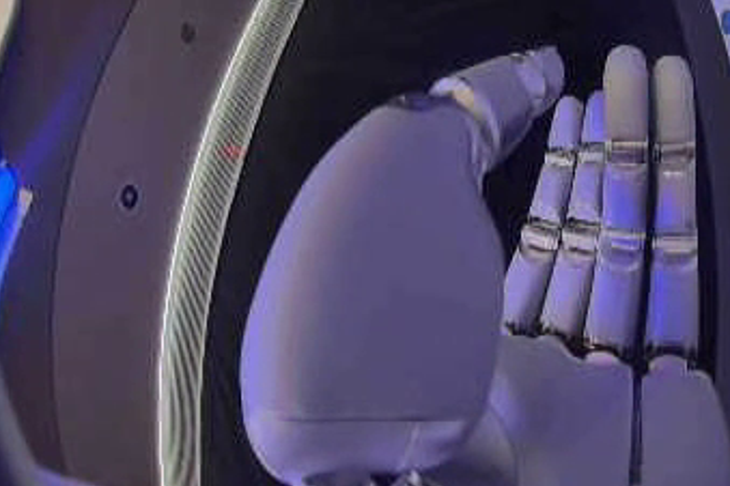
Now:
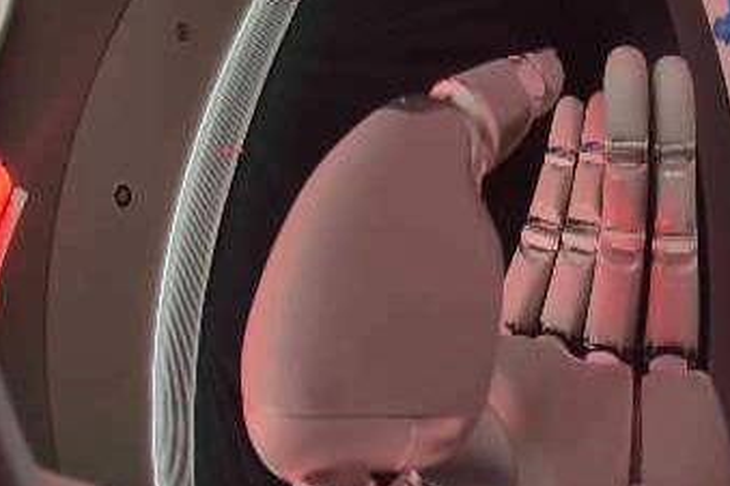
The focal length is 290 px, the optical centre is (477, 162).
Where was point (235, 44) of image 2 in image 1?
[240, 45]
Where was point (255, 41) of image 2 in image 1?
[259, 42]
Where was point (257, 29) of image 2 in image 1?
[261, 30]
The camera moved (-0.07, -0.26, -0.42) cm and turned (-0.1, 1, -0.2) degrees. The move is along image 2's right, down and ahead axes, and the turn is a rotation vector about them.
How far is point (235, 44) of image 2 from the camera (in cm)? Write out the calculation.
In image 1: (240, 45)
Lens distortion: too large to triangulate
Depth by eye ≈ 109.8 cm
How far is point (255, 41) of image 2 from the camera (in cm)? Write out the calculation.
In image 1: (259, 42)
Lens distortion: too large to triangulate
Depth by eye ≈ 114.3 cm
